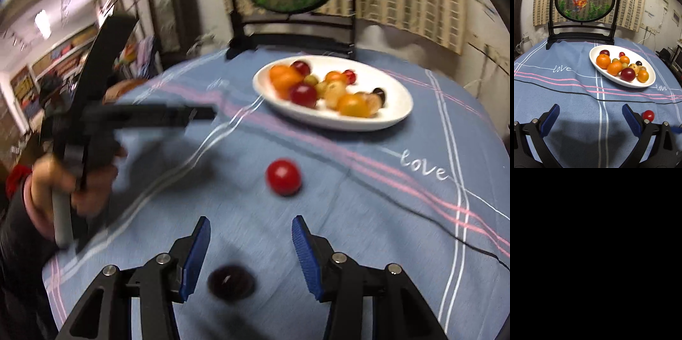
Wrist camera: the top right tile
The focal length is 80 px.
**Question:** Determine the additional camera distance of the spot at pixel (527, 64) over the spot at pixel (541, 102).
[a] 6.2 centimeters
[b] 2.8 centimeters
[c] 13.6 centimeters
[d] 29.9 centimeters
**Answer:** a

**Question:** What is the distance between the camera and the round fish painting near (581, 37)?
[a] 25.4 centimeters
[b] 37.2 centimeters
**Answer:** b

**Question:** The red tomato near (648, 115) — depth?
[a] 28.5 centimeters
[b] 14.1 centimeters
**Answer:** b

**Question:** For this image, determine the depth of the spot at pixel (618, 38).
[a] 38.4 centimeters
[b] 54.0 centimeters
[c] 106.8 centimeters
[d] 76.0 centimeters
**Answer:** b

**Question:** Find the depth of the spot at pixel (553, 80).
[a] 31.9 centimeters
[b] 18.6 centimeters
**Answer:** b

